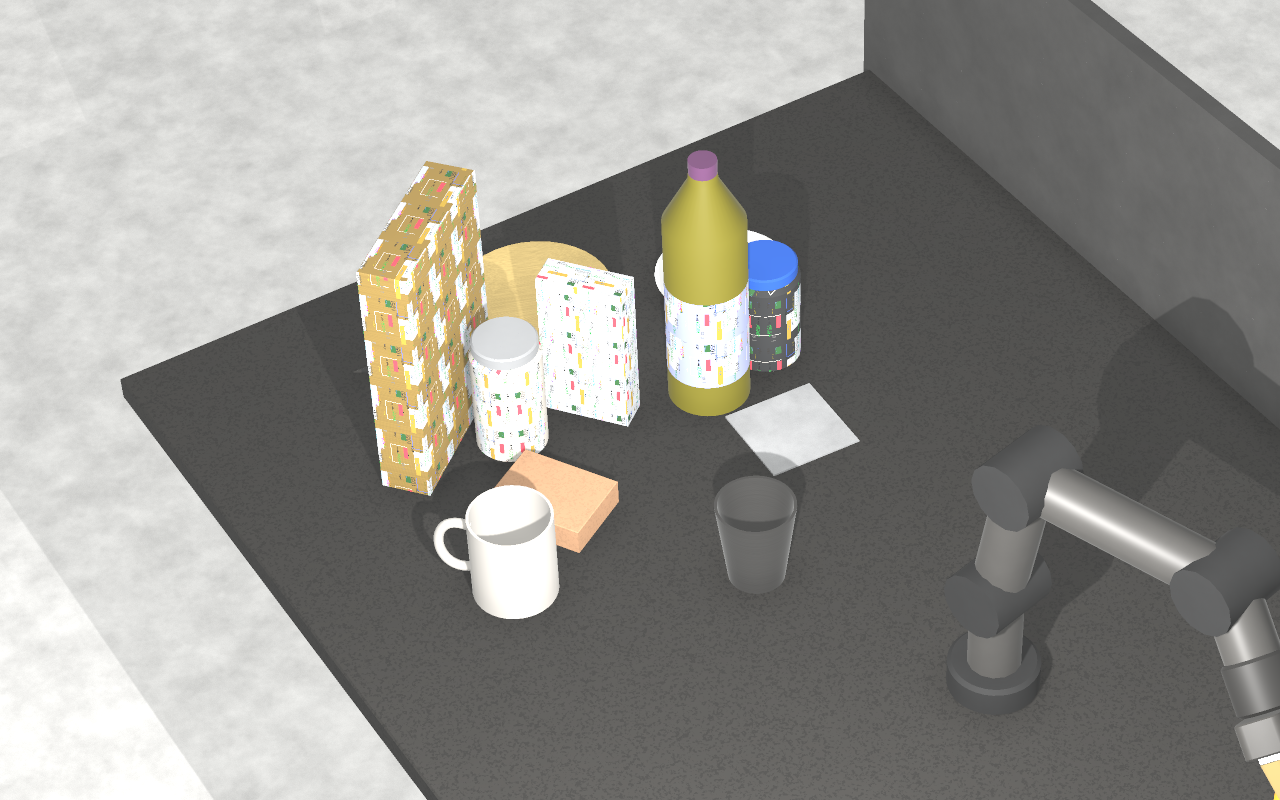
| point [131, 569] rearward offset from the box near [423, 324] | 1.03 metres. |
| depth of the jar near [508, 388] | 3.36 metres. |
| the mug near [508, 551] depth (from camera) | 3.20 metres. |
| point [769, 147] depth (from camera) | 3.81 metres. |
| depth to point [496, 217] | 4.81 metres. |
